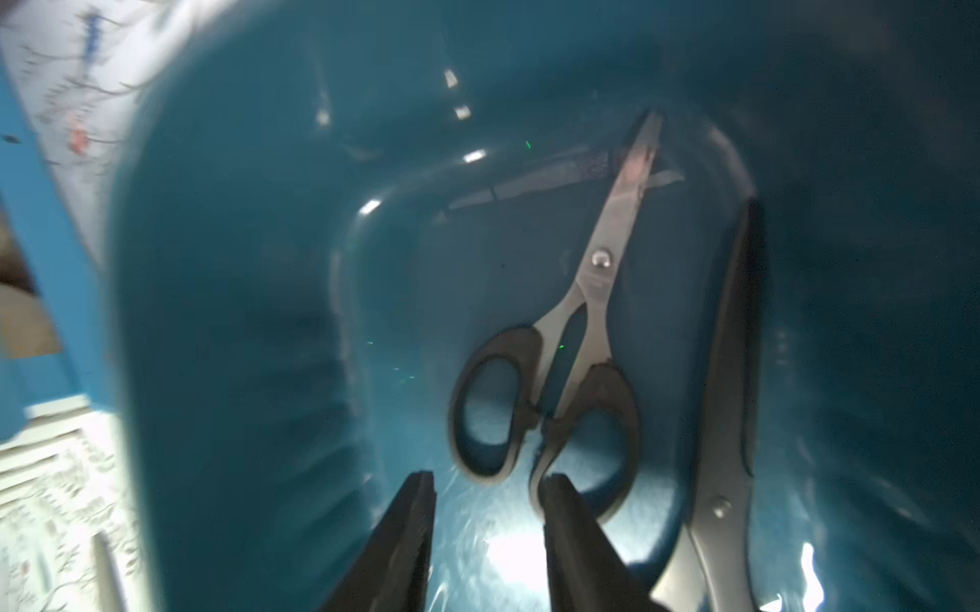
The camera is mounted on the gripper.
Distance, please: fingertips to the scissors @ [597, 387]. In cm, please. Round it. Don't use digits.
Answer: Five centimetres.
